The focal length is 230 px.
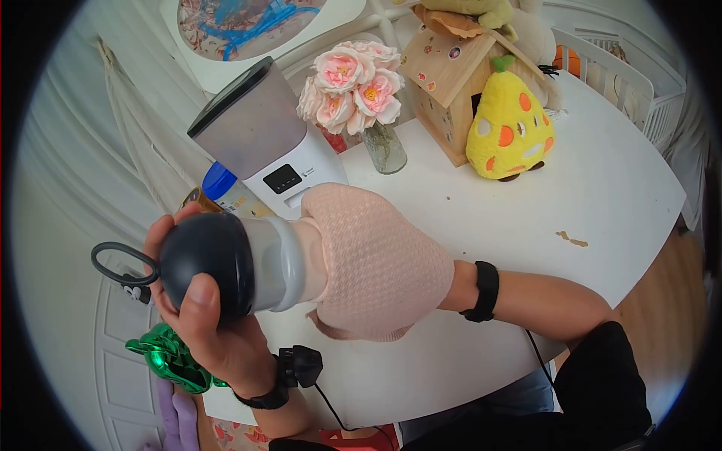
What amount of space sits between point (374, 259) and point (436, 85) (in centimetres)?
30.9

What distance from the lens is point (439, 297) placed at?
20.9 centimetres

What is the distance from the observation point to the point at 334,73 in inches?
11.26

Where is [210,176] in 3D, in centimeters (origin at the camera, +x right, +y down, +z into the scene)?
(-35.7, -10.0, 43.7)

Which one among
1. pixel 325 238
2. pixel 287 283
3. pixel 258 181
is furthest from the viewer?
pixel 258 181

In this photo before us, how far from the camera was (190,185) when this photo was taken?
26.97 inches

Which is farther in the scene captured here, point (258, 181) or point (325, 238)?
point (258, 181)

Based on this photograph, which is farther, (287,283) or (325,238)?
(325,238)

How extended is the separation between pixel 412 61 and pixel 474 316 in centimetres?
46.6

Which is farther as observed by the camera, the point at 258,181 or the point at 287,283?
the point at 258,181

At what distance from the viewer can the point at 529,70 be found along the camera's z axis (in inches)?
10.90

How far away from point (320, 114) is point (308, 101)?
31mm

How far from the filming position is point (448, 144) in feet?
1.448

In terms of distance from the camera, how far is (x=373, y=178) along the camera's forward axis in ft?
1.624

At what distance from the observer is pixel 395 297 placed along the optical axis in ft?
0.632

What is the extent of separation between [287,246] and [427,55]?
16.49 inches

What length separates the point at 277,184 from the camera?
0.412 meters

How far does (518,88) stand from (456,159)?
0.198m

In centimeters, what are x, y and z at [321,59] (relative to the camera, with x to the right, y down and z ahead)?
(-6.6, -23.7, 27.5)

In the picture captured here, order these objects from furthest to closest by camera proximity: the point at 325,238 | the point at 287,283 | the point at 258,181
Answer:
the point at 258,181, the point at 325,238, the point at 287,283

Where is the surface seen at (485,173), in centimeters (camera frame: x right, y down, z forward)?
(20.3, -8.2, 35.4)

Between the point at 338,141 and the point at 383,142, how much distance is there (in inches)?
11.45

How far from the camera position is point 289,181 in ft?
1.361
